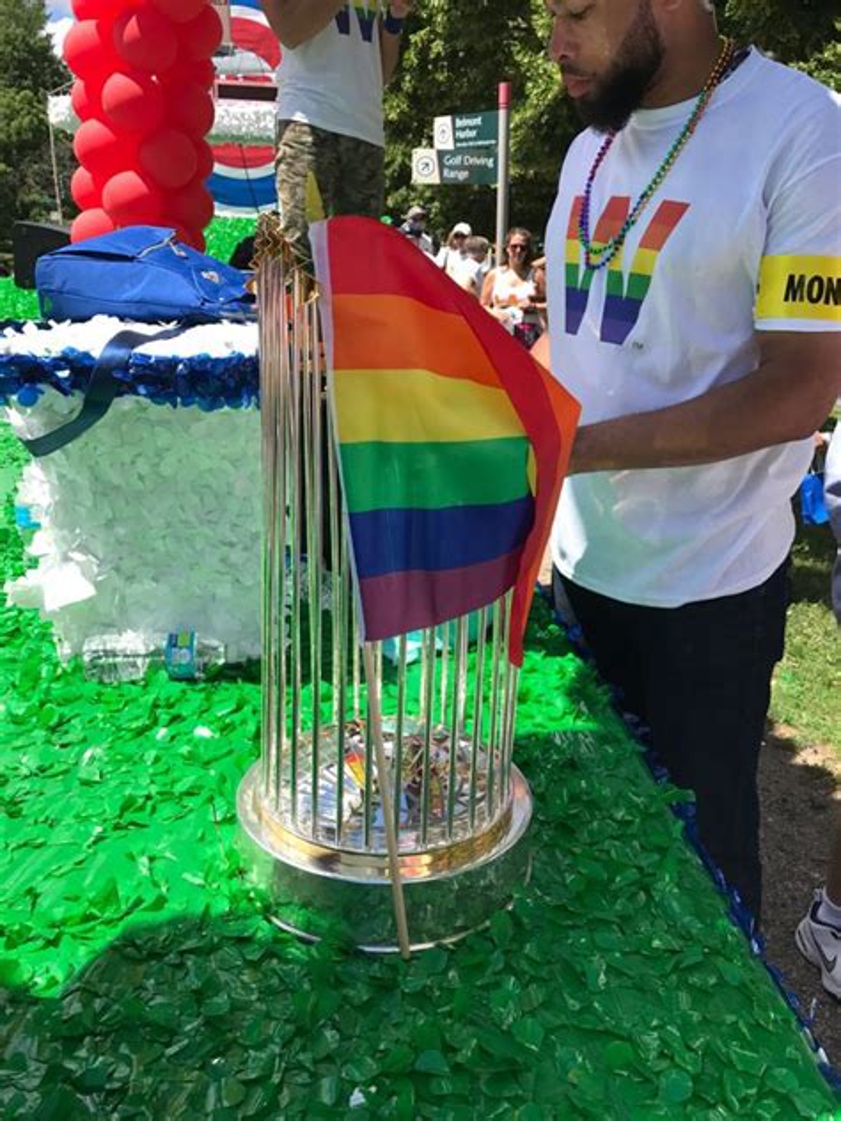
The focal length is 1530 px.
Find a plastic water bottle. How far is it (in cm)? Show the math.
Pixel: (149, 655)
Opposite edges: (82, 657), (224, 655)
Size in pixels = sqrt((224 - 82)^2 + (657 - 655)^2) = 142 px
True size ≈ 18.7 cm
Distance from the camera = focal length * true size / size in pixels = 1530 * 18.7 / 142 = 201.5 cm
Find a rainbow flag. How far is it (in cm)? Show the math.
Pixel: (435, 435)
Opposite edges: (378, 222), (517, 662)
Size in pixels = sqrt((517 - 378)^2 + (662 - 222)^2) = 461 px
True size ≈ 38.6 cm
Distance from the camera = focal length * true size / size in pixels = 1530 * 38.6 / 461 = 128.1 cm
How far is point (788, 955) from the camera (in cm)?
206.5
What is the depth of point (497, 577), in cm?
133.4
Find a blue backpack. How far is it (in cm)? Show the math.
Pixel: (132, 295)
Opposite edges: (22, 440), (196, 250)
Size in pixels = sqrt((196 - 22)^2 + (440 - 250)^2) = 258 px
True size ≈ 36.0 cm
Distance from the camera = focal length * true size / size in pixels = 1530 * 36.0 / 258 = 213.5 cm
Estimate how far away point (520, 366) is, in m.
1.302
